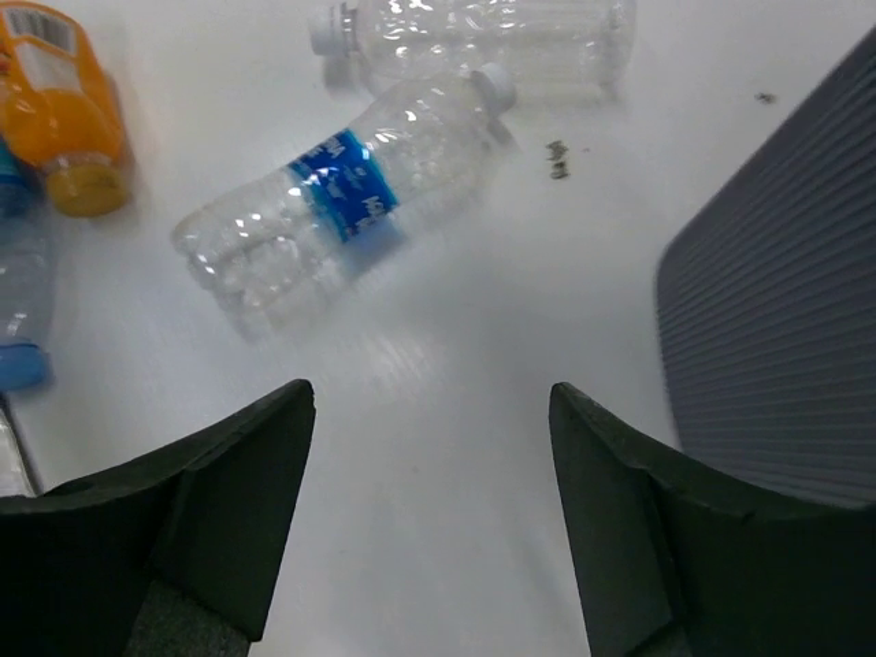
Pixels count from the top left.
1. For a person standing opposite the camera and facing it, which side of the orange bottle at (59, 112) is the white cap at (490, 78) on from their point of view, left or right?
Left.
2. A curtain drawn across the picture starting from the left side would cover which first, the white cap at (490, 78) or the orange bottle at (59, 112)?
The orange bottle.
